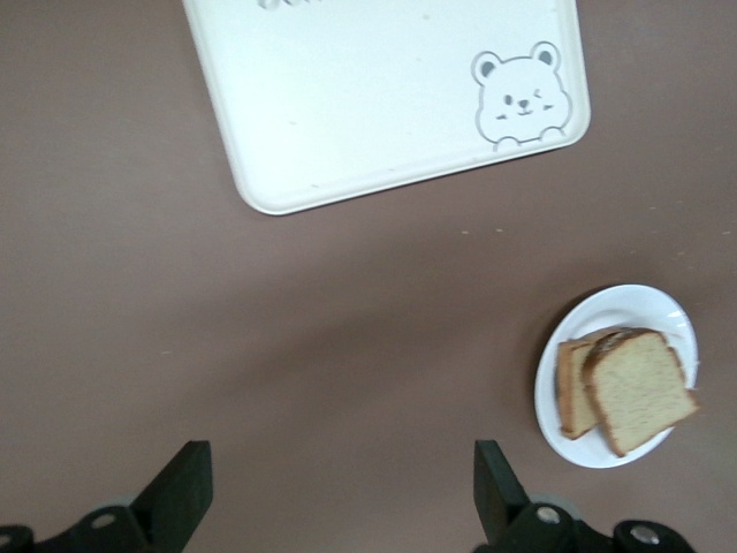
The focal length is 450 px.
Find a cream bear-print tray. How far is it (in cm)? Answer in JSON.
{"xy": [347, 98], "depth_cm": 42.7}
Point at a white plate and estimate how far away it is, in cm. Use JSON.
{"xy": [630, 304], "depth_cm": 51.4}
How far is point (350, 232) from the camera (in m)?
0.447
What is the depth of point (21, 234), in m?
0.377
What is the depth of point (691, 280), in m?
0.563
